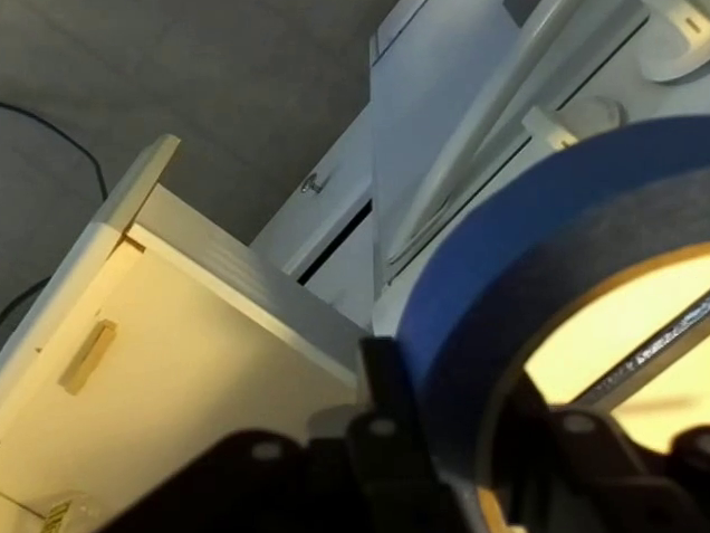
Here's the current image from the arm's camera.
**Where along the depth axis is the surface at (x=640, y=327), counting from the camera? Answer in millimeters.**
Estimated at 401 millimetres.

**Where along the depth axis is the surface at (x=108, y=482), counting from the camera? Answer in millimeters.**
Estimated at 705 millimetres.

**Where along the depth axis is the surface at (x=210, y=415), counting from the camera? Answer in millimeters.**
Estimated at 661 millimetres.

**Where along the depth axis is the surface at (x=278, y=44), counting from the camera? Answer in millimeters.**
Estimated at 1270 millimetres.

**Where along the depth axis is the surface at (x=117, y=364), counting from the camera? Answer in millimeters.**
Estimated at 638 millimetres.

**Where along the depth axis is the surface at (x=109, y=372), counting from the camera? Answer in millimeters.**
Estimated at 642 millimetres.

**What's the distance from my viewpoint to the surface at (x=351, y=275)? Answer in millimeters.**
I'd say 829 millimetres.

